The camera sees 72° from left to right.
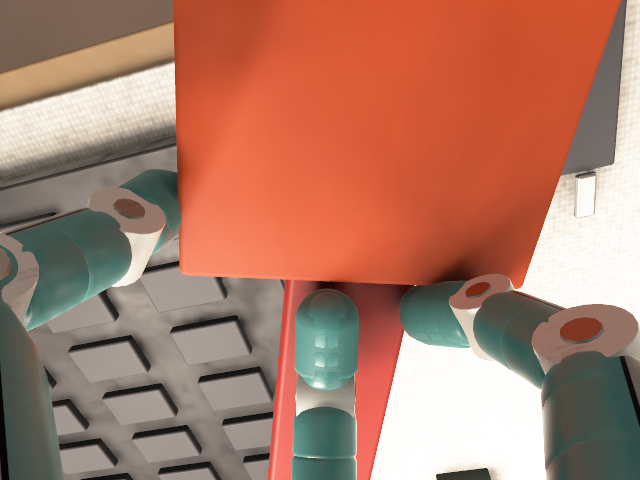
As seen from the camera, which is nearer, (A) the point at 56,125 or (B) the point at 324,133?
(B) the point at 324,133

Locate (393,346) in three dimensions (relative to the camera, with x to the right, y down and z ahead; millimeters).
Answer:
(24, 35, 147)

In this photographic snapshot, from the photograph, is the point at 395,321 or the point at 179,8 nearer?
the point at 179,8

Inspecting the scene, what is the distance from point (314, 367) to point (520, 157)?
7.7 centimetres

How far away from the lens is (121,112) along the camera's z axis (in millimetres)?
273

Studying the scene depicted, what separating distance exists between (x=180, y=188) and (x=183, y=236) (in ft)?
0.04

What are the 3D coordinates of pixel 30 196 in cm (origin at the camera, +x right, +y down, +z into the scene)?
(-18.1, -2.7, 27.7)

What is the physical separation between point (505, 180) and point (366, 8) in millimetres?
56

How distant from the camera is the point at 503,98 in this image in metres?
0.11

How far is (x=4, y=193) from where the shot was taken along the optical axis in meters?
0.28

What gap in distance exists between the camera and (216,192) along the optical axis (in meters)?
0.11

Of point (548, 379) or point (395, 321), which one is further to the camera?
point (395, 321)

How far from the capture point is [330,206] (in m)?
0.12

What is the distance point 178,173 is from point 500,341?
8.4 cm

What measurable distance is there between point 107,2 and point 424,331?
102.5 centimetres

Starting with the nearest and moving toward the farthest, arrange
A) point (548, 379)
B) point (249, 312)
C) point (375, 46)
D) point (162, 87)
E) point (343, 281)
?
point (548, 379)
point (375, 46)
point (343, 281)
point (162, 87)
point (249, 312)

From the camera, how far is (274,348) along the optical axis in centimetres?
33.7

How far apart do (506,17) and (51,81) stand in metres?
0.27

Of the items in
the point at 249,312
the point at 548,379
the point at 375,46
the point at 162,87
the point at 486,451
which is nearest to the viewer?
the point at 548,379

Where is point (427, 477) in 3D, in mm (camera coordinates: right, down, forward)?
(110, 244, 455)

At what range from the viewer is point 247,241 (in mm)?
116

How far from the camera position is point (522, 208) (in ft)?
0.40

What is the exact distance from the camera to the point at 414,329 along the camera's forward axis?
12.7 centimetres
